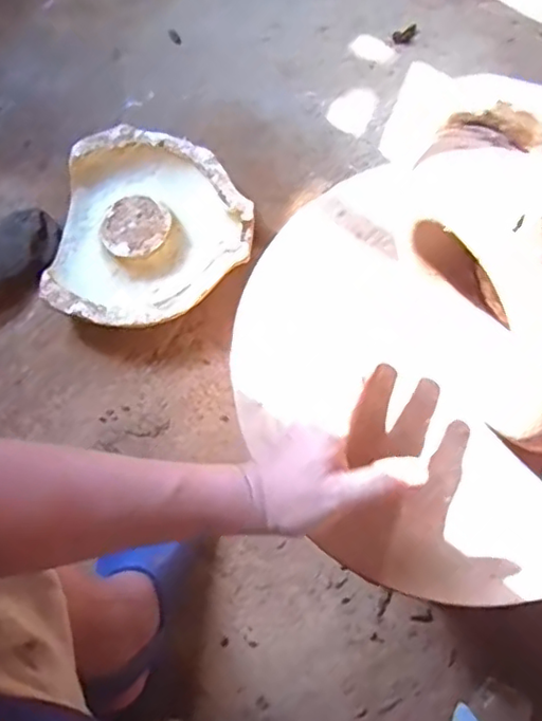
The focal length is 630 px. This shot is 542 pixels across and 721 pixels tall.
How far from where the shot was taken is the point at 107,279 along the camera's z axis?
874 millimetres

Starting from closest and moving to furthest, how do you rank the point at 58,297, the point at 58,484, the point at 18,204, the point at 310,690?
the point at 58,484 < the point at 310,690 < the point at 58,297 < the point at 18,204

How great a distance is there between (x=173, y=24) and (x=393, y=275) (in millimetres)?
715

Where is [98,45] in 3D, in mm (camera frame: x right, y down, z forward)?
(-280, -516, 1050)

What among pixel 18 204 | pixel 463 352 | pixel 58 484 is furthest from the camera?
pixel 18 204

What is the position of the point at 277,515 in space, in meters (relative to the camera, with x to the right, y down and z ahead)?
(0.005, 0.107, 0.432)

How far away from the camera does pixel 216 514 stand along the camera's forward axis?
0.43 metres

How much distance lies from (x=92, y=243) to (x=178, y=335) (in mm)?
177

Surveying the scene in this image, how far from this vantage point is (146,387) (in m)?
0.85

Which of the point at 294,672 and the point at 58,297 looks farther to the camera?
the point at 58,297

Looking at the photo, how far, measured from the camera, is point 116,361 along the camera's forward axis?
2.863 ft

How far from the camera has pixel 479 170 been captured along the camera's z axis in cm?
37.5

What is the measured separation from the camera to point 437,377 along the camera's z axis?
54.7 cm

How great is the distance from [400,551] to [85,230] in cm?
64.9

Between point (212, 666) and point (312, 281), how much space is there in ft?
1.56

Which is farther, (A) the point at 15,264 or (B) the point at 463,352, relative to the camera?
(A) the point at 15,264

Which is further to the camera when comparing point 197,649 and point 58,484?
point 197,649

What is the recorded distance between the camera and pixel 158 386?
0.85 meters

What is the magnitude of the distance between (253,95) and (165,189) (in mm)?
233

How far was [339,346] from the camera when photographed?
1.855 ft

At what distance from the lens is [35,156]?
978mm

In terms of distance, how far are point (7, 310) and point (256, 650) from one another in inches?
22.32

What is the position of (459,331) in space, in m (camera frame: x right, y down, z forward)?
(0.167, -0.026, 0.545)
